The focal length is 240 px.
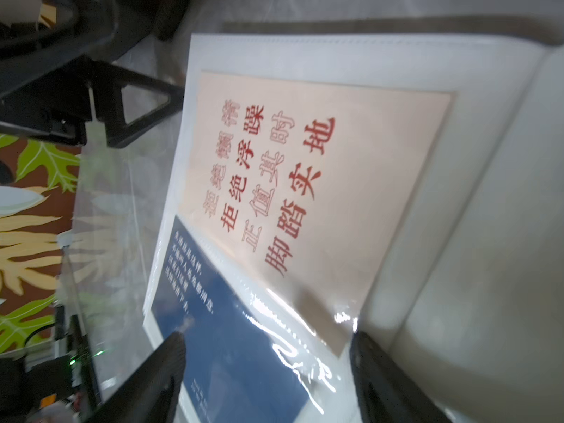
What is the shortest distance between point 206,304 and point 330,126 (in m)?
0.126

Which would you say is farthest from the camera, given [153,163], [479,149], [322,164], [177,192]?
[153,163]

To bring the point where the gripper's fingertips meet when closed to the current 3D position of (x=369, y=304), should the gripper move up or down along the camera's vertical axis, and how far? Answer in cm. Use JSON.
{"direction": "up", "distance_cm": 1.9}

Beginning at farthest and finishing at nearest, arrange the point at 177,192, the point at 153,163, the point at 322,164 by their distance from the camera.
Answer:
the point at 153,163 > the point at 177,192 > the point at 322,164

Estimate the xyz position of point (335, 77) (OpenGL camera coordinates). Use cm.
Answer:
(2.0, 4.8, -9.3)

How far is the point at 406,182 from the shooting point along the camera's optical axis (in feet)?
0.260

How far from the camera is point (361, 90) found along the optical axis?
87mm

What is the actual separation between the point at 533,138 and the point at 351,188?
0.046m

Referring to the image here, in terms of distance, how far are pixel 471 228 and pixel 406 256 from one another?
19 millimetres

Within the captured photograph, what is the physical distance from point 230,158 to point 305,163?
0.050m

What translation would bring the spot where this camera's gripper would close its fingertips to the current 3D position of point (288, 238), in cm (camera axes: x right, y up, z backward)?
(0.8, 3.9, -1.4)

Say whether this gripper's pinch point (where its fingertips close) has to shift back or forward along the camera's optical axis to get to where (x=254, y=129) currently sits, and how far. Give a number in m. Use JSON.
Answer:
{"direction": "forward", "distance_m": 0.024}

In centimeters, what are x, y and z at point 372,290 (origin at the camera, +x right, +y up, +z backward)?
(3.2, -2.6, -8.7)

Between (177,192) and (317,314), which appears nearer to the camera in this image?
(317,314)

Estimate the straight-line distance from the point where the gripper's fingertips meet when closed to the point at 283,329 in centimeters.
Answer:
1.9

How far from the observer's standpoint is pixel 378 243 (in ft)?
0.280

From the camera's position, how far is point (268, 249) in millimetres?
117

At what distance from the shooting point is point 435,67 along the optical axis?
2.91 inches

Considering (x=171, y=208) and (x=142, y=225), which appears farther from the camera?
(x=142, y=225)

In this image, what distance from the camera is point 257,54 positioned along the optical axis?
0.118 metres

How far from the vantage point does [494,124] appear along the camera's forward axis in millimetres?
66

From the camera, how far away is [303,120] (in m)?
0.102

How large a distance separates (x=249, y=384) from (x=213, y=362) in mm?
33

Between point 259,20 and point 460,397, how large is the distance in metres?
0.162

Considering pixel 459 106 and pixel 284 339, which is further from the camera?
pixel 284 339

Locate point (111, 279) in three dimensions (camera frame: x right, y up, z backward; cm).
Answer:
(-22.4, -8.3, -29.7)

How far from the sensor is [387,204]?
8.3cm
